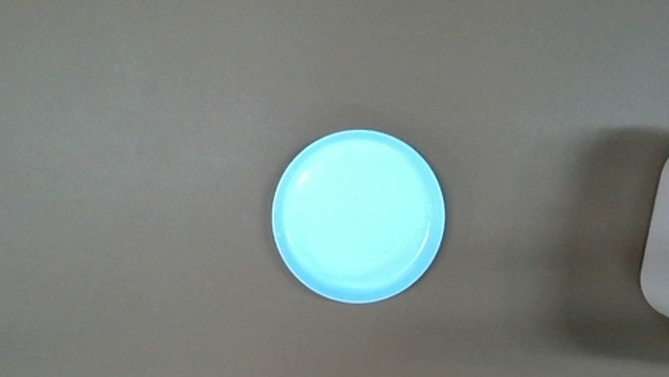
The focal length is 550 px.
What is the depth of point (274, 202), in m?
0.585
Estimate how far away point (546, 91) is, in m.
0.585
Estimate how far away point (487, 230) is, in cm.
60.8
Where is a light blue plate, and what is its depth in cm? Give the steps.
Location: (359, 209)
Opposite edges: (358, 130), (358, 302)
Span in the image = 302 - 130 = 172 px
Physical span ≈ 18.6 cm
Distance from the camera = focal length · physical span / span in the image = 550 · 18.6 / 172 = 59.5 cm
